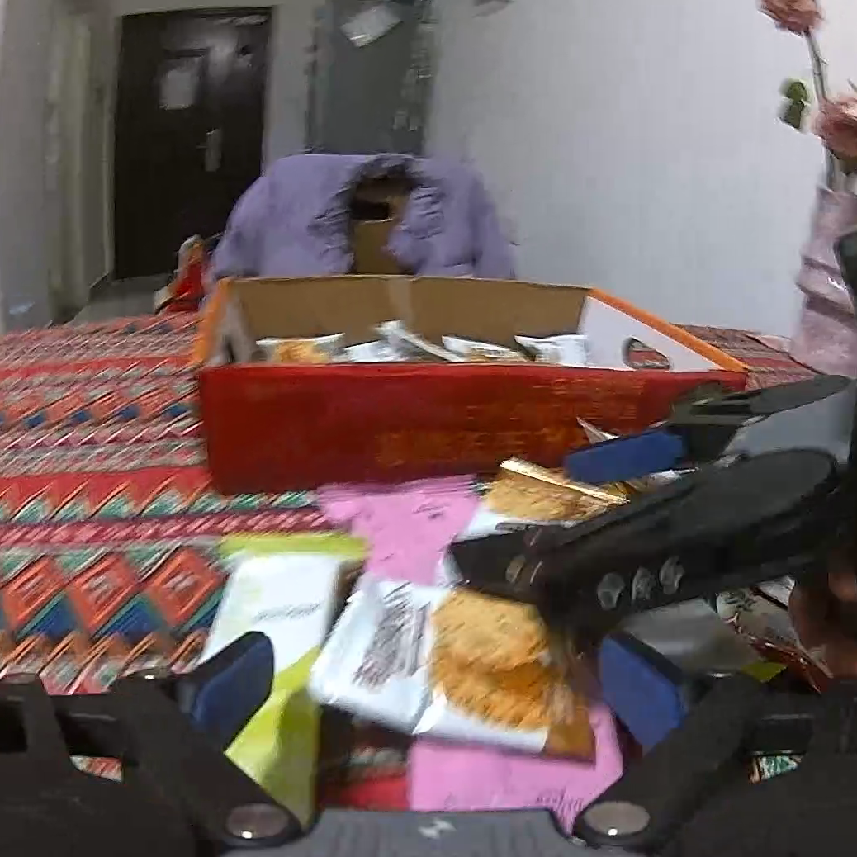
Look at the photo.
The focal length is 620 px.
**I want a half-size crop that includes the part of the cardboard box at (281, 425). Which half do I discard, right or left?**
right

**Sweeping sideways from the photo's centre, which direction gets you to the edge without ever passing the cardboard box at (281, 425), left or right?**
right

